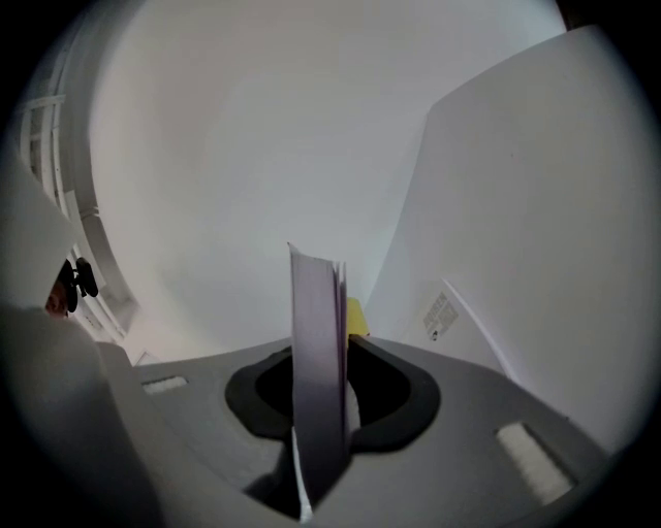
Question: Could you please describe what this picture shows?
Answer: A fisheye view shows a grey and black gripper around a thin, upright object that looks like a book or a stack of paper, with smooth white surfaces behind it and a bit of something yellow just beyond.

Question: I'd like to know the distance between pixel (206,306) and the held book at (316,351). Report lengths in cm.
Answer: 72.0 centimeters

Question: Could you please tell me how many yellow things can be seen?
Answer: Just one.

